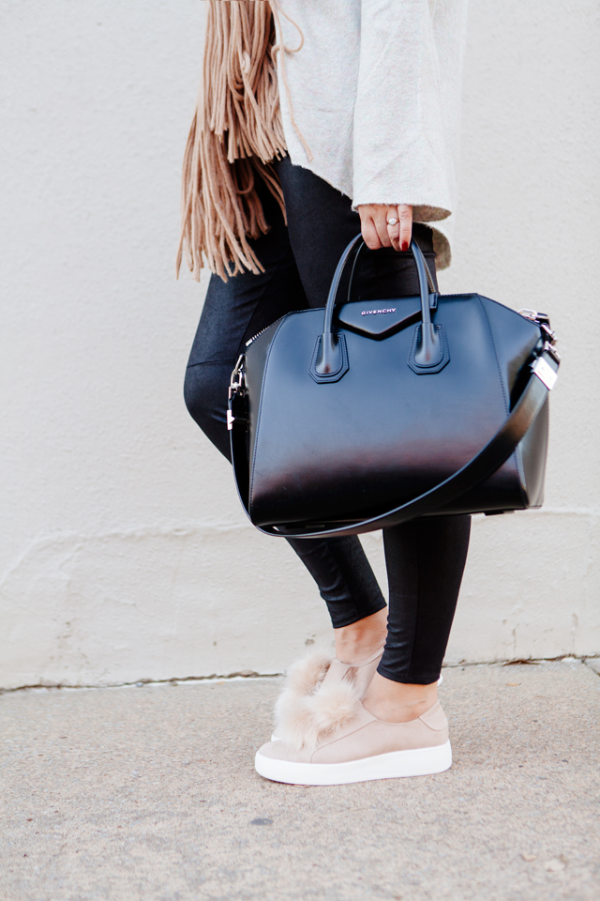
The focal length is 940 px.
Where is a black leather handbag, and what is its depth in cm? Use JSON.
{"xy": [391, 410], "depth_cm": 109.9}
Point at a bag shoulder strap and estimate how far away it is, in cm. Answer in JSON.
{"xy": [440, 490], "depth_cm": 105.5}
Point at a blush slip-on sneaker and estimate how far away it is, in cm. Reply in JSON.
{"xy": [363, 752], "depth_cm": 129.6}
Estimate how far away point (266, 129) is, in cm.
124.3
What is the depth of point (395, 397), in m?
1.10
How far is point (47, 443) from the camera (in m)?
1.82
